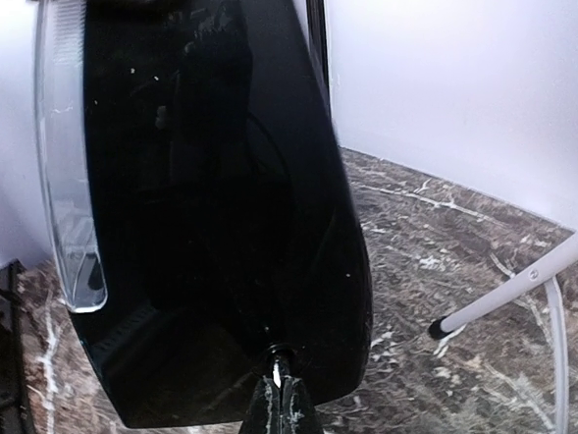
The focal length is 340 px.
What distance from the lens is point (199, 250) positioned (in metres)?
0.076

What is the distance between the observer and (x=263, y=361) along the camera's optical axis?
0.096 meters

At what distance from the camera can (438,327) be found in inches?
11.13

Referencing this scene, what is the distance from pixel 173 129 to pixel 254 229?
29 millimetres

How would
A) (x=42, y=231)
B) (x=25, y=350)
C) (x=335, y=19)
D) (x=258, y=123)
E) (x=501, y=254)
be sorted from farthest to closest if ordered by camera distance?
(x=335, y=19)
(x=42, y=231)
(x=501, y=254)
(x=25, y=350)
(x=258, y=123)

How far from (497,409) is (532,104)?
463mm

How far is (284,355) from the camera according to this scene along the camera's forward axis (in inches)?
3.80

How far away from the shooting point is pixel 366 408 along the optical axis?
0.784ft

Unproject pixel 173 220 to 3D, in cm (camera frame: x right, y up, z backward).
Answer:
(-2.5, -0.1, -7.1)

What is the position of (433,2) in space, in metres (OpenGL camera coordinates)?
(0.264, 0.389, -0.489)

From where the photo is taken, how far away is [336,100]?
76.2 centimetres

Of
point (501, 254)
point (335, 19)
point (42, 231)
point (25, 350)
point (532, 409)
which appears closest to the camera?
point (532, 409)

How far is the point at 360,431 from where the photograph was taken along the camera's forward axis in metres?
0.222

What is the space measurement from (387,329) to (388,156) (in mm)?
479

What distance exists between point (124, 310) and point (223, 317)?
0.085 feet

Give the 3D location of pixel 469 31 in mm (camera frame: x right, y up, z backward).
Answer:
(313, 319, -465)

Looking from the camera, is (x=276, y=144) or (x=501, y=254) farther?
(x=501, y=254)

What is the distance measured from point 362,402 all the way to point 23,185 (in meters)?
0.554

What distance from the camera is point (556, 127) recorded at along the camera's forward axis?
0.409 m

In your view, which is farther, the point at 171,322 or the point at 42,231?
the point at 42,231

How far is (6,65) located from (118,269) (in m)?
0.525

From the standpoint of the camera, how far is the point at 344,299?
0.091 metres

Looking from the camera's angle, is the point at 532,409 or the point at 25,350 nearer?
the point at 532,409
